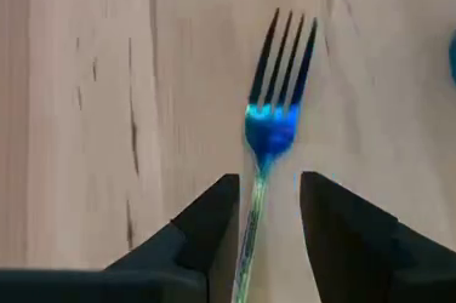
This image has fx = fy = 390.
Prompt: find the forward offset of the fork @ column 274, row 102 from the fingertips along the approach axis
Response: 84 millimetres or so.

